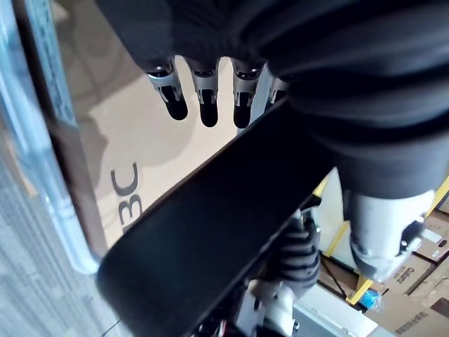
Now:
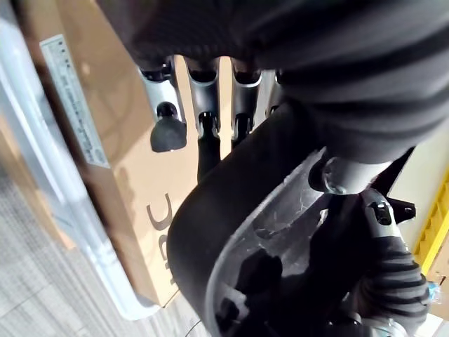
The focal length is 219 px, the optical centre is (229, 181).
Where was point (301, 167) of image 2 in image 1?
moved
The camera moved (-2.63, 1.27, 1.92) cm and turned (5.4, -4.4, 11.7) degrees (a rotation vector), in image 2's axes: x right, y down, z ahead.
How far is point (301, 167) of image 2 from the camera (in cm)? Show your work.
Same point in image 1: it moved, so can't triangulate
Estimated depth ≈ 9.4 cm
